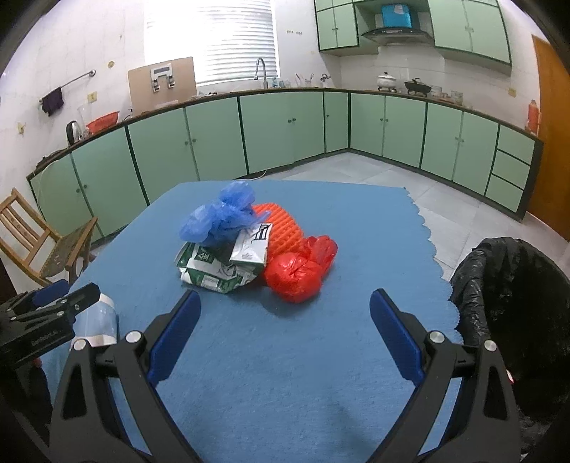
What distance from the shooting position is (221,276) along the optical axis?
245 millimetres

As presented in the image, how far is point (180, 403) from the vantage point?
0.126 m

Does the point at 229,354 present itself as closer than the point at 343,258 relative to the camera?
Yes

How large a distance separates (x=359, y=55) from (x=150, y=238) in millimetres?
3080

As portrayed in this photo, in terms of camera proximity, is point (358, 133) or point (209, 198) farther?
point (358, 133)

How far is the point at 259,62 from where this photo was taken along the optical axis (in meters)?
1.636

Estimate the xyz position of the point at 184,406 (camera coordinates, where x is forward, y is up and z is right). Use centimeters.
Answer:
(12.4, -14.5, -8.5)

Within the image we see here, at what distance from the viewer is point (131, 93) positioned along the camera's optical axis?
1039 millimetres

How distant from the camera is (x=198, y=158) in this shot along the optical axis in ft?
4.762

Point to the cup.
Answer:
[98,321]

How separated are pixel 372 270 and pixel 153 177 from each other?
154.1 centimetres

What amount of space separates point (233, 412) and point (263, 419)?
2.5cm

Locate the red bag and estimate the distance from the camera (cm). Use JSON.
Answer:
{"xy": [299, 271], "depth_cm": 20.2}

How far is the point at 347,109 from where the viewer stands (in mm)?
2084

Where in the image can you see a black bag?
[513, 285]

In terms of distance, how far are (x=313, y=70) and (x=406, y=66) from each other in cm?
113.8

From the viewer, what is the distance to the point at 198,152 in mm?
1429

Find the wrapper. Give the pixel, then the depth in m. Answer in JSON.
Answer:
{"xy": [217, 267], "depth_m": 0.251}

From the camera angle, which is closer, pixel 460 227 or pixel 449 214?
pixel 460 227

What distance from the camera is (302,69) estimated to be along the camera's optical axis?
2039 mm

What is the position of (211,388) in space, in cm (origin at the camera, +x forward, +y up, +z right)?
(14.2, -13.1, -6.4)

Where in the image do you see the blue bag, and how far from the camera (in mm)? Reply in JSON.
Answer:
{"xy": [221, 214], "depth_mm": 203}
